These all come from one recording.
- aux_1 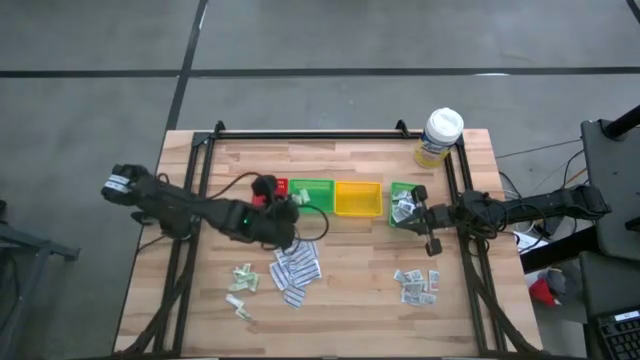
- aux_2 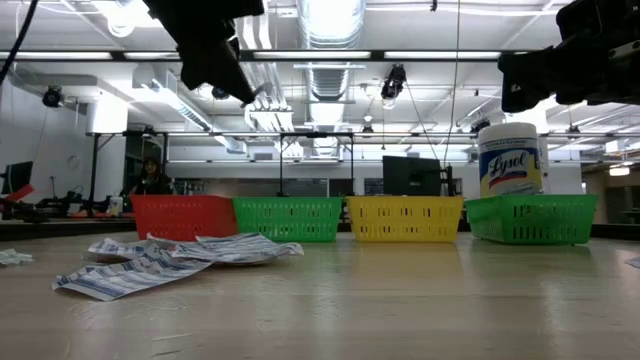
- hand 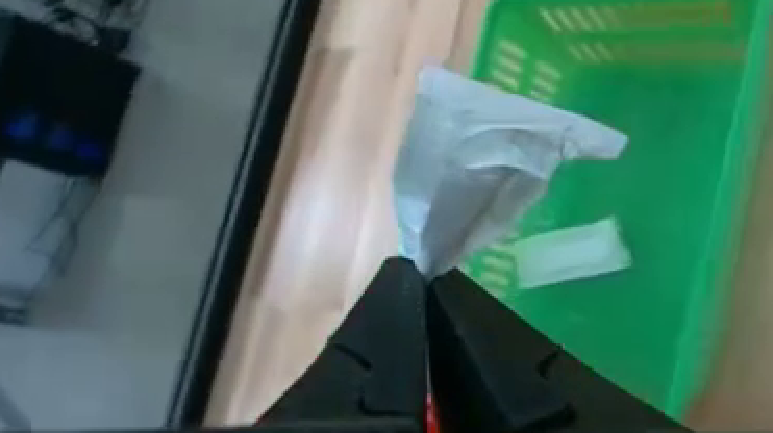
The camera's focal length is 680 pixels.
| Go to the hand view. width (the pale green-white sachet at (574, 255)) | 2.2 cm |
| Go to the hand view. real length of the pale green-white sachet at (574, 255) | 4.8 cm |
